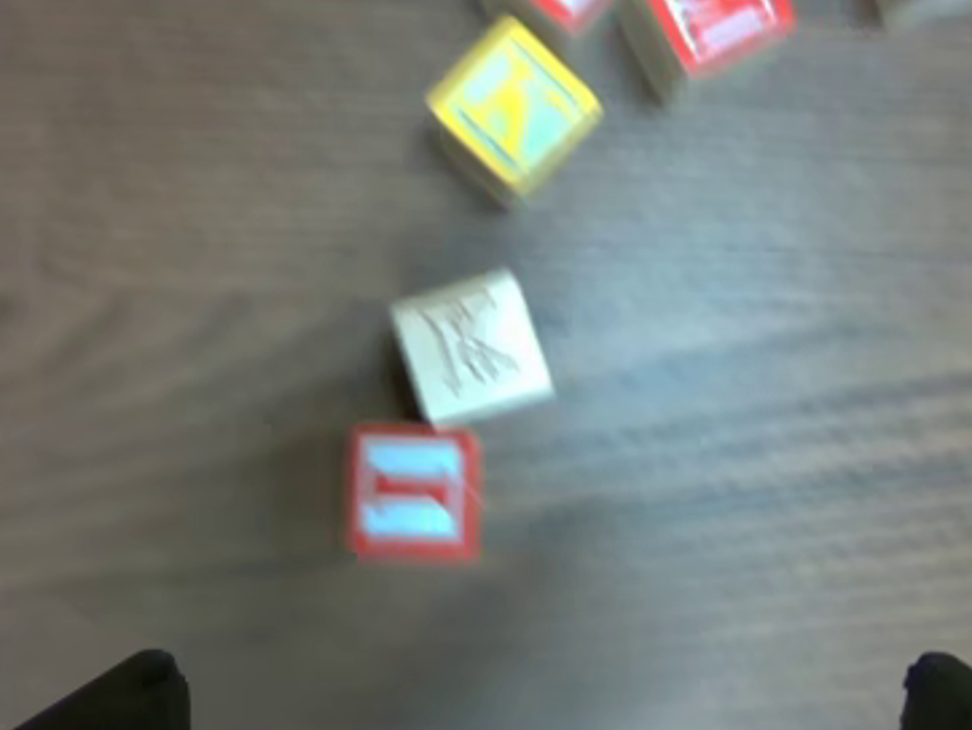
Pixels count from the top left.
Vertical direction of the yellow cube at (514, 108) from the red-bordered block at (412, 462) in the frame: up
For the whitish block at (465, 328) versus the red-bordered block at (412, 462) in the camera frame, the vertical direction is up.
